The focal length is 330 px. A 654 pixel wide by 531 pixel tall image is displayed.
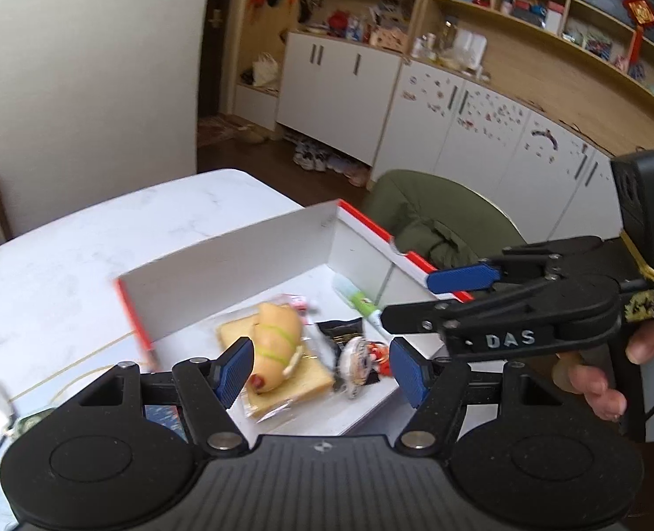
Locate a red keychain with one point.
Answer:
(378, 357)

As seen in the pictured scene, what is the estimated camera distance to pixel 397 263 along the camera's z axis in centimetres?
36.2

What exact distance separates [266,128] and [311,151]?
1.887ft

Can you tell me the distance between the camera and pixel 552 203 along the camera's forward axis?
1.461 m

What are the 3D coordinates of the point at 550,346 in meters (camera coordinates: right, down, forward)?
(0.090, 0.032, 0.108)

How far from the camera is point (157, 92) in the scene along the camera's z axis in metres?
0.990

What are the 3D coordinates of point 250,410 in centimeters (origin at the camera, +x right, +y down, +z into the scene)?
(-6.4, 12.1, 25.1)

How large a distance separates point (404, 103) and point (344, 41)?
2.082ft

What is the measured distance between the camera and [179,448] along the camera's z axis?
5.4 centimetres

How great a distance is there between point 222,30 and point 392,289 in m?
3.102

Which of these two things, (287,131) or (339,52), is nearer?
(339,52)

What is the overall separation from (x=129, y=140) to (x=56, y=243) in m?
0.833

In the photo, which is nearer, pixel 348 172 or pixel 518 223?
pixel 518 223

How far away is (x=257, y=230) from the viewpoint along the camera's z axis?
0.339 meters

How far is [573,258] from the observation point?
152 millimetres

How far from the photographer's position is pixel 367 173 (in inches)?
89.18

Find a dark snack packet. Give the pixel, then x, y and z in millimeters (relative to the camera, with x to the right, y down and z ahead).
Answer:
(341, 329), at (15, 68, 345)

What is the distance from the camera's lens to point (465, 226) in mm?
652

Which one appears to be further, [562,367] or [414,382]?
[562,367]
